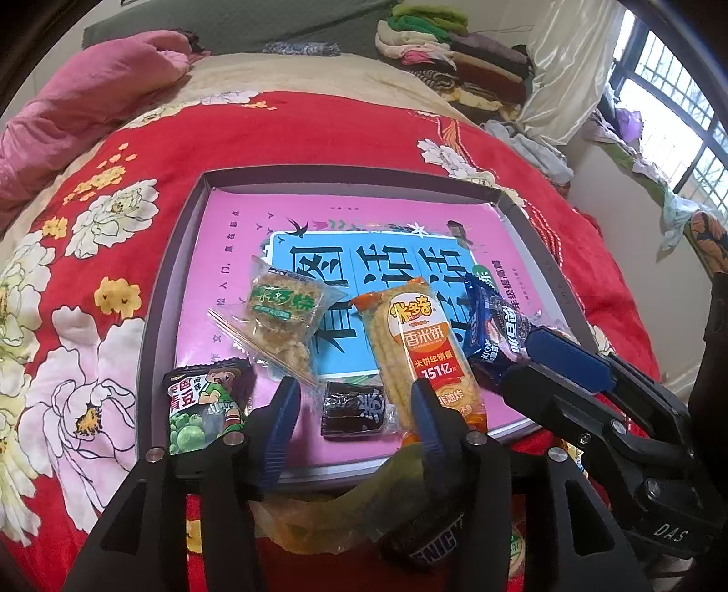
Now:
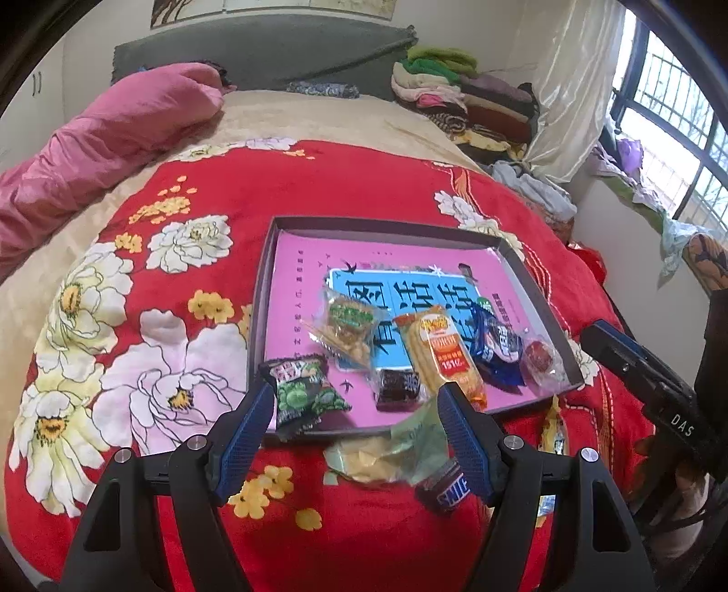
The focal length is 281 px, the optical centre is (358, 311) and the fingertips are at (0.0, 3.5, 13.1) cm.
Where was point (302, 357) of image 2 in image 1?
[219, 363]
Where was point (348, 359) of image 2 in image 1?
[279, 366]
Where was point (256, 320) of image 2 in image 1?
[160, 314]
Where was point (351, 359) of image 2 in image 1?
[284, 366]
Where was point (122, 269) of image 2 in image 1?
[43, 261]
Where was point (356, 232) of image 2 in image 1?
[311, 184]
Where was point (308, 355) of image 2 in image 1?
[226, 361]
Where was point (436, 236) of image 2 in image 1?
[418, 186]
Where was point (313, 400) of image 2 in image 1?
[213, 441]
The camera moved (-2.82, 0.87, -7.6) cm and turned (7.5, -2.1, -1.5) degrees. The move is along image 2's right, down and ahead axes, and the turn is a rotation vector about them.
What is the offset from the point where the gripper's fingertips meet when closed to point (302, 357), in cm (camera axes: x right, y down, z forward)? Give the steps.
Match in image 1: (219, 363)
Lens distortion: too large to triangulate
Depth by eye ≈ 20.4 cm
Right of the camera = (x − centre x) × depth / focal length = (302 − 358) × 20.4 / 281 = -4.1 cm
Down from the camera = (y − centre y) × depth / focal length = (357 − 311) × 20.4 / 281 = 3.3 cm
Offset = (right, down, depth) − fingertips = (-4.1, 3.3, 20.4) − (0.0, 3.5, 13.1) = (-4.1, -0.2, 7.3) cm
Would closing now pinch that exact spot? no
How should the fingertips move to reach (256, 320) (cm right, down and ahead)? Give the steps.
Match in image 1: (160, 314)
Lens distortion: too large to triangulate
Depth by eye ≈ 20.8 cm
Right of the camera ≈ -7.9 cm
Down from the camera ≈ 0.7 cm
Offset = (right, down, depth) − fingertips = (-7.9, 0.7, 20.8) − (0.0, 3.5, 13.1) = (-7.9, -2.8, 7.7) cm
Would closing now pinch that exact spot? no
